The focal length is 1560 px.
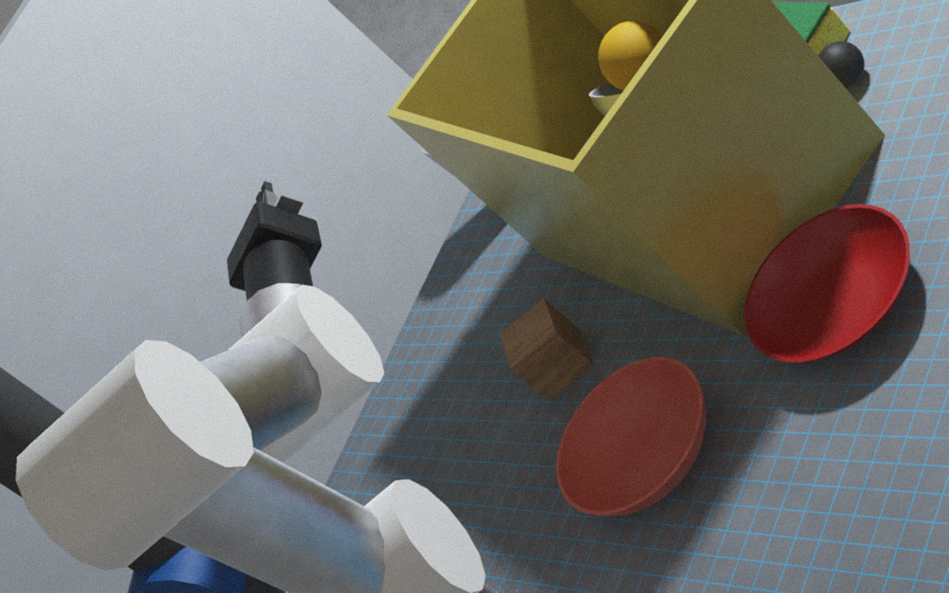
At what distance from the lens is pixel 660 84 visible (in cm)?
112.8

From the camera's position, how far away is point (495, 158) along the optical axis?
1235 millimetres

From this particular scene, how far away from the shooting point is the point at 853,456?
3.550ft

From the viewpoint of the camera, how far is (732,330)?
1239 mm

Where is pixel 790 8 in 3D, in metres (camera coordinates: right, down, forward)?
(0.277, -0.253, 1.366)

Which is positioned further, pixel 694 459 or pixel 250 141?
pixel 250 141

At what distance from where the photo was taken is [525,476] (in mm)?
1310

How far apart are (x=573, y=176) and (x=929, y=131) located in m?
0.303

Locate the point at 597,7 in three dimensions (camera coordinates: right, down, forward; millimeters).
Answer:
(109, -257, 1389)

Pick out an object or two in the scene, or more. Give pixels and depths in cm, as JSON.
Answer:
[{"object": "block", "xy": [546, 349], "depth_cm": 131.4}, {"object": "ball", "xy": [626, 51], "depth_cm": 124.0}]

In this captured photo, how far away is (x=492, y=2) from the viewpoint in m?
1.377

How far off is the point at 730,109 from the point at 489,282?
410mm

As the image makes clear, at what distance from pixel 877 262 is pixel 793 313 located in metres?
0.075

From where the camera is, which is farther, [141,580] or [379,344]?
[379,344]

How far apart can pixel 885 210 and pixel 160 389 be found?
57.2cm

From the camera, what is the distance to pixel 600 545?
120.2cm

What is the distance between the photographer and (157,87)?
161.9 cm

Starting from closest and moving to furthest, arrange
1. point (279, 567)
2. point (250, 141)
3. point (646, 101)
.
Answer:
1. point (279, 567)
2. point (646, 101)
3. point (250, 141)
